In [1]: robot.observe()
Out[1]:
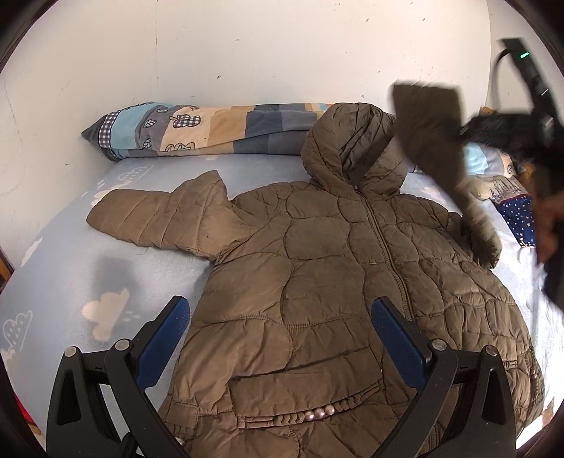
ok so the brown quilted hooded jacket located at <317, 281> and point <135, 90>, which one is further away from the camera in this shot point <135, 90>
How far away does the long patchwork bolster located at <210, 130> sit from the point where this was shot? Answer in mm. 590 mm
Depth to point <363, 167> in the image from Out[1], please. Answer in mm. 502 mm
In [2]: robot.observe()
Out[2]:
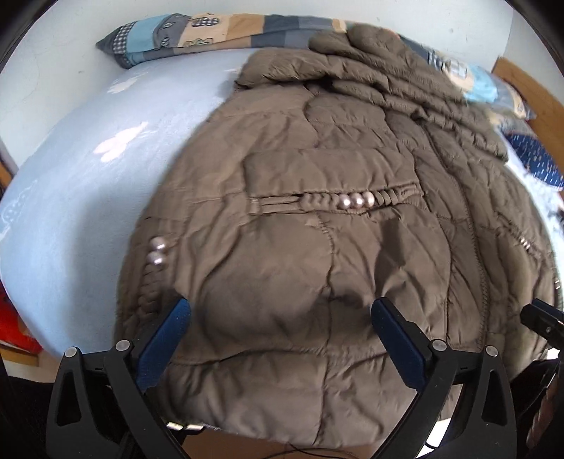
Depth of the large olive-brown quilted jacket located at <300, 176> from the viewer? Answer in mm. 133 mm
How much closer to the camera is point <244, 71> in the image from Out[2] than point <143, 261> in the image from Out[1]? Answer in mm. 77 mm
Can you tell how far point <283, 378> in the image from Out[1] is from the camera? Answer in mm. 160 mm
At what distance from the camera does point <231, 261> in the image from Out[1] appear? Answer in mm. 270 mm
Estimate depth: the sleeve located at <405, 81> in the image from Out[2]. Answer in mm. 193 mm
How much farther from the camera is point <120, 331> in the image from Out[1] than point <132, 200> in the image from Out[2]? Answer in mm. 36 mm
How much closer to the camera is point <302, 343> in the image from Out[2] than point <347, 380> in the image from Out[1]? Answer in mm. 61 mm
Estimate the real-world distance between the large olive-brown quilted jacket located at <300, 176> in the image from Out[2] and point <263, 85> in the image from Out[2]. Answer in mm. 170 mm
